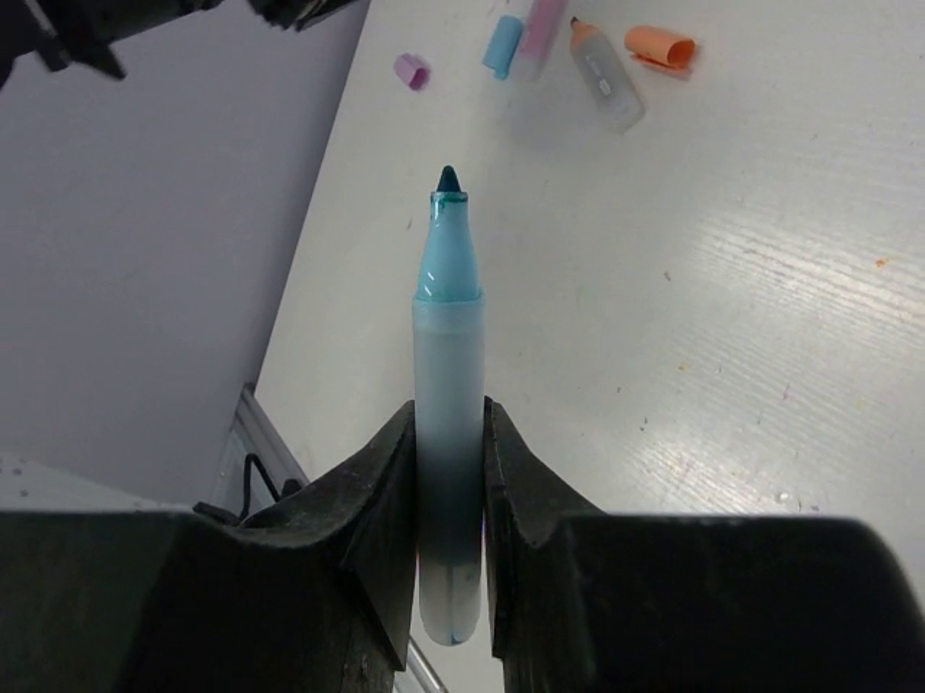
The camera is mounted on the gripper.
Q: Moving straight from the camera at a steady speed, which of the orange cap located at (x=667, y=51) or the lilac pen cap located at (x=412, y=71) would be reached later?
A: The lilac pen cap
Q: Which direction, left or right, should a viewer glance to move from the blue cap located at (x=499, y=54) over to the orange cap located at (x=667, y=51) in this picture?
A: Right
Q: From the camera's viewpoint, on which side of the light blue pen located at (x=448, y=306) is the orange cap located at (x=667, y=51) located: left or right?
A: Right
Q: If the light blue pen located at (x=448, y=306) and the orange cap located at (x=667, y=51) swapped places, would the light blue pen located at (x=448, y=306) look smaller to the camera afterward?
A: Yes
